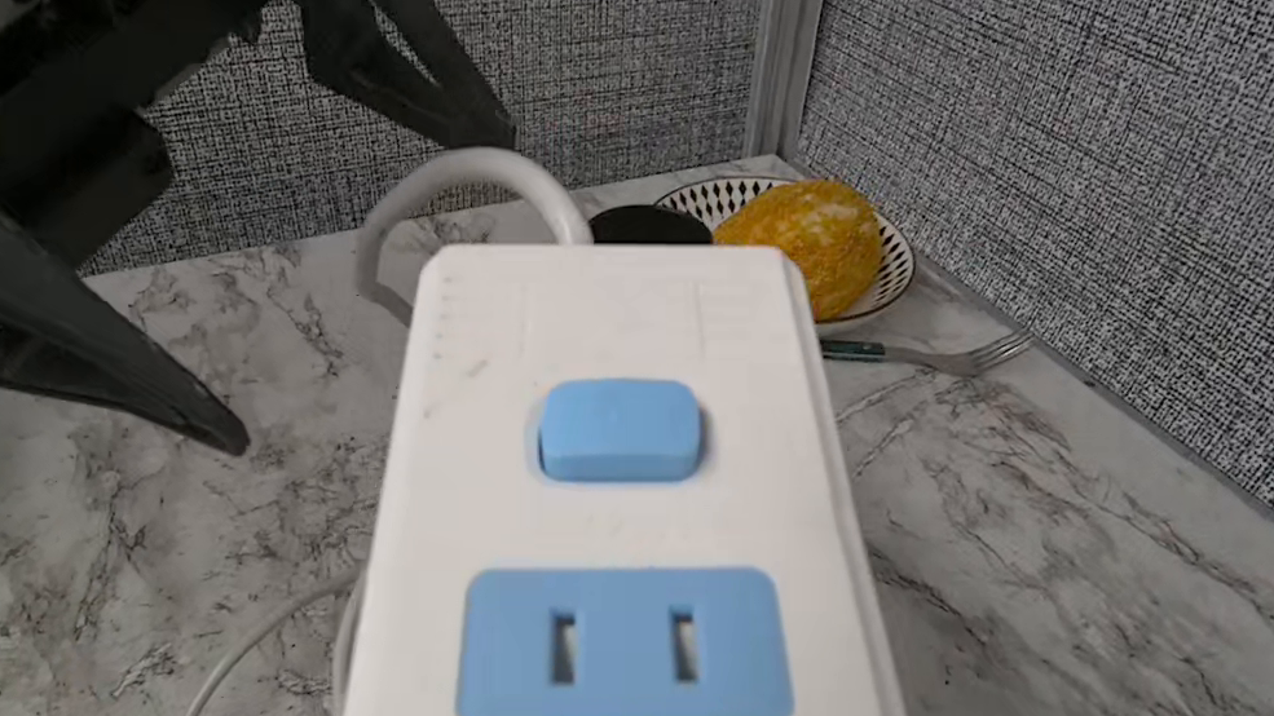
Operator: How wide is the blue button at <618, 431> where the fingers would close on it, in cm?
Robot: 1.3
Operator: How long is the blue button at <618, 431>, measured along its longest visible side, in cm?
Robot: 2.1
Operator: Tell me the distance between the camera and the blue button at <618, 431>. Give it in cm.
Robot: 11.2
